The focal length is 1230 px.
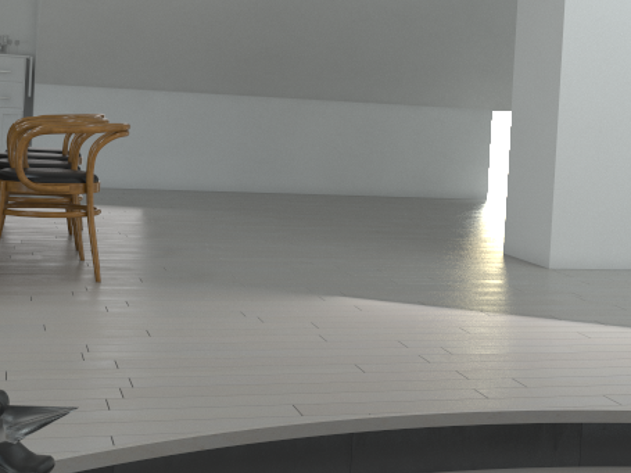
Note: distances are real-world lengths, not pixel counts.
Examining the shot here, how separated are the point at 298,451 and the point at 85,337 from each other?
135 cm

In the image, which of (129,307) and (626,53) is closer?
(129,307)

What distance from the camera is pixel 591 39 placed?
6.93 metres

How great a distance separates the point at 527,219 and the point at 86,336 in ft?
11.5

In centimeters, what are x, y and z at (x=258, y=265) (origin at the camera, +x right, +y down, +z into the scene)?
(-30, 15, 664)

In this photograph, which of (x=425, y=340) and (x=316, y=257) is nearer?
(x=425, y=340)

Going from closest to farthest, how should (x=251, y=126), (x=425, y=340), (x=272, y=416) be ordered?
(x=272, y=416)
(x=425, y=340)
(x=251, y=126)

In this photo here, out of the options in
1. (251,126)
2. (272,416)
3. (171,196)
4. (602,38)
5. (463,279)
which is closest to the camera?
(272,416)

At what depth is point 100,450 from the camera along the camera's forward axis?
315cm

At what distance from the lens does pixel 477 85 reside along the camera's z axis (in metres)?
11.8

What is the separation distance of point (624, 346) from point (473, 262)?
2.44 m

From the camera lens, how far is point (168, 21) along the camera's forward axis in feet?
34.8

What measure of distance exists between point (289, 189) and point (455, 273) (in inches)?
210

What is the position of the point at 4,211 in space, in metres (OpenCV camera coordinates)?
(-1.39, -0.12, 5.77)

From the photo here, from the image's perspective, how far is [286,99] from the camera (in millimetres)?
11744

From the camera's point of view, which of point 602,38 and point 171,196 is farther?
point 171,196

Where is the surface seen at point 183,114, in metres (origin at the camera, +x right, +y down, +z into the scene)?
(-1.21, -1.13, 11.54)

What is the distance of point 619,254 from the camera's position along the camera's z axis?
7.13 m

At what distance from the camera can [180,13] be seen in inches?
414

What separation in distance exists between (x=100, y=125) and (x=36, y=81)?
5.27m

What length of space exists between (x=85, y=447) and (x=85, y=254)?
370 centimetres

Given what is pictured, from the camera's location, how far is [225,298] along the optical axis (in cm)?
551

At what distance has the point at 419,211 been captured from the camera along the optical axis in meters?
10.5
